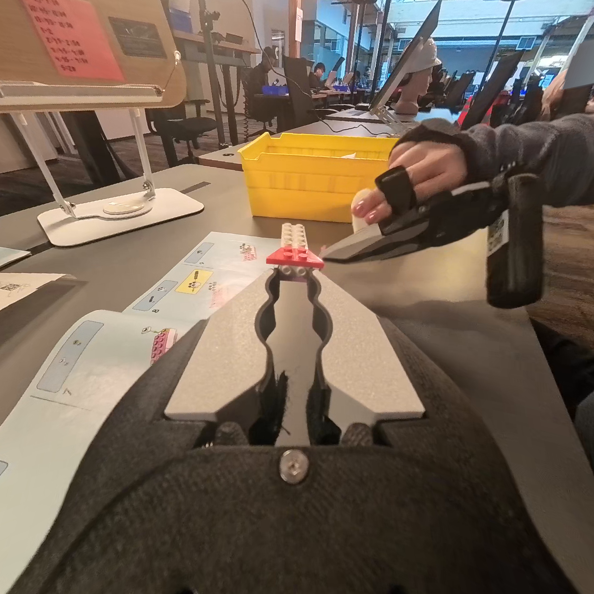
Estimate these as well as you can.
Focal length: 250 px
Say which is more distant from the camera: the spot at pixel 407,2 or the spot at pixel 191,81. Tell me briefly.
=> The more distant is the spot at pixel 407,2.
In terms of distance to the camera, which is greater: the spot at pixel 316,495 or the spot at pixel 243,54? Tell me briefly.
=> The spot at pixel 243,54 sits farther back.
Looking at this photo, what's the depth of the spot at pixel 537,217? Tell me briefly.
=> Estimated at 0.20 m.
